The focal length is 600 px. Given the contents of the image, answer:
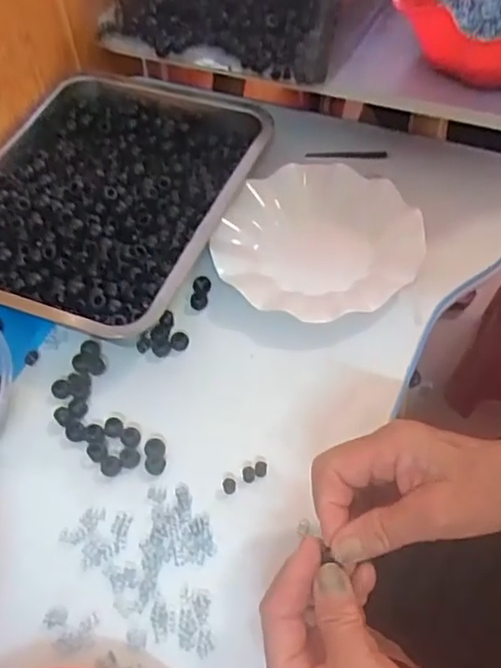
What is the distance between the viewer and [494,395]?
3.684 feet

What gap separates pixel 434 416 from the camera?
1.141 meters

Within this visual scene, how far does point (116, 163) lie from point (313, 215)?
0.656 feet

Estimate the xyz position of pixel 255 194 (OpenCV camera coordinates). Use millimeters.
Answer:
(4, -127, 597)

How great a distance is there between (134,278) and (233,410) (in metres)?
0.147

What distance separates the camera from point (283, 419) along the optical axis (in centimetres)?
46.1

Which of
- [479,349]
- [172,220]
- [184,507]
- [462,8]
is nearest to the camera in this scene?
[184,507]

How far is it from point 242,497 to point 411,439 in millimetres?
147

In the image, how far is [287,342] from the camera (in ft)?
1.654

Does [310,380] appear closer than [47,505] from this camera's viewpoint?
No

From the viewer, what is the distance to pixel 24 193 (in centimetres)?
57.8

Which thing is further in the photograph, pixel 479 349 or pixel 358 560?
pixel 479 349

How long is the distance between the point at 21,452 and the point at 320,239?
12.89 inches

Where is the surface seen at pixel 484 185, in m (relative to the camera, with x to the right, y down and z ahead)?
(0.225, -0.138, 0.627)

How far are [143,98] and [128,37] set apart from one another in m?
0.057

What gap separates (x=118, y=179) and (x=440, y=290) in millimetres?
312

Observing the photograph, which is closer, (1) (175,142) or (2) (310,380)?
(2) (310,380)

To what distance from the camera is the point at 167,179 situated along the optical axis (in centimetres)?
59.7

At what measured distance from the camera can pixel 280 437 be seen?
45.2 centimetres

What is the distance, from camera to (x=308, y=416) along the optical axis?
463mm

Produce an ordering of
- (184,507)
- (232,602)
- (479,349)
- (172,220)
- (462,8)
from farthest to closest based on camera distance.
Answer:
(479,349) → (462,8) → (172,220) → (184,507) → (232,602)

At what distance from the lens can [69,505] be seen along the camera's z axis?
420mm

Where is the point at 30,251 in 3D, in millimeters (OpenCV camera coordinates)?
(-197, -71, 544)
